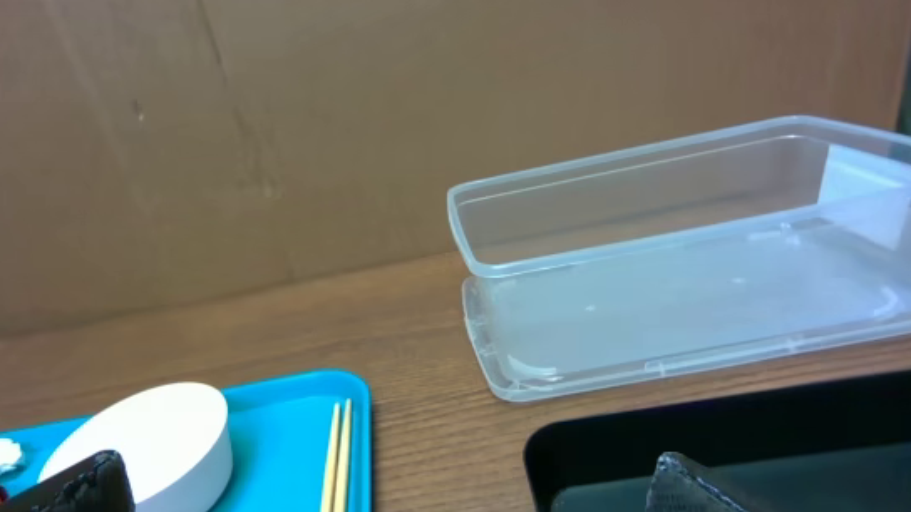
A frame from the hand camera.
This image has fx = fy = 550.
If we only count the gripper's forward direction, how far is the black tray at pixel (866, 410) from the fingertips? (Unit: mm) Return JSON.
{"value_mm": 156}
can u tell if the black tray at pixel (866, 410) is left or right of gripper
Return JSON.
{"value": "right"}
